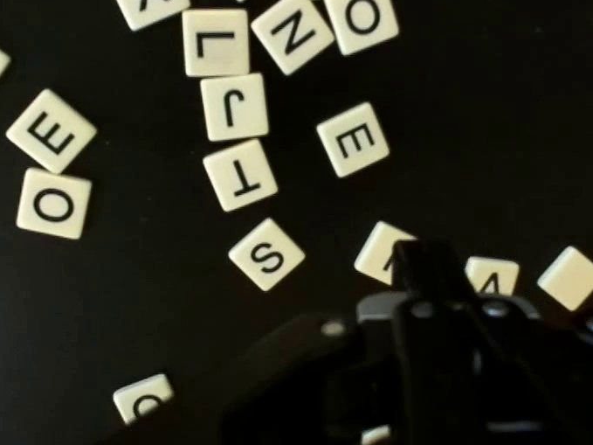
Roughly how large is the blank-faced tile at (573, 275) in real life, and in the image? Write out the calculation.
Real size ~ 1.9 cm
Edge pixels: (554, 298), (588, 259)
Apparent size = sqrt((588 - 554)**2 + (298 - 259)**2) = 52 px
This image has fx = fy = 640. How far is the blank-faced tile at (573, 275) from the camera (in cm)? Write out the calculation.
Depth = focal length * real size / apparent size = 640 * 1.9 / 52 = 23.4 cm
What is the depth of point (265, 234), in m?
0.210
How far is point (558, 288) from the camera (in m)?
0.236
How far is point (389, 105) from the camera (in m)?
0.205
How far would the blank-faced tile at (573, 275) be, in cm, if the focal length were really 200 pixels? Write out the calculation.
Depth = focal length * real size / apparent size = 200 * 1.9 / 52 = 7.3 cm
